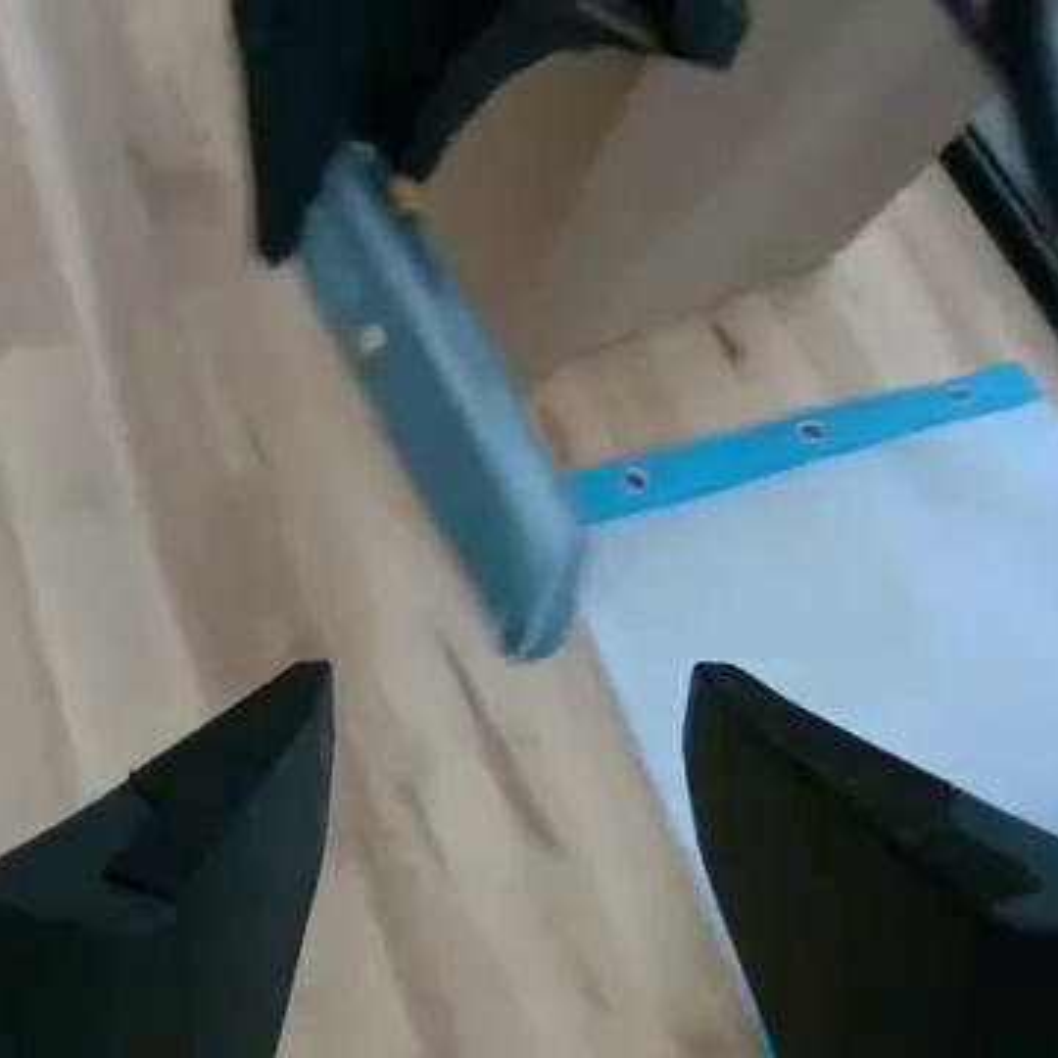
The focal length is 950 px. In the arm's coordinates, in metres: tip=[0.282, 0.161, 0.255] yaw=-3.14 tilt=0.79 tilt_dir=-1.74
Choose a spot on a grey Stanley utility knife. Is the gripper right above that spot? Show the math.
Grey Stanley utility knife: at (401, 321)
Where the gripper would land: (322, 876)
Offset right in the image ~ -0.006 m (measured parallel to the ground, though from here the point appears right of the landing spot)
Offset up in the image ~ 0.085 m
Image right, in the arm's axes = (cos(yaw), sin(yaw)) = (cos(-3.14), sin(-3.14)) = (-1.000, -0.002)
Image up, in the arm's axes = (-sin(yaw), cos(yaw)) = (0.002, -1.000)
Move = offset right * image right + offset up * image up = -0.006 * (-1.000, -0.002) + 0.085 * (0.002, -1.000) = (0.006, -0.085) m
New position = tip + move = (0.282, 0.161) + (0.006, -0.085) = (0.288, 0.076) m
Distance to move = sqrt(0.006**2 + (-0.085)**2) = 0.085 m
Lined up (within 0.02 m)? 0.085 >= 0.02, so no
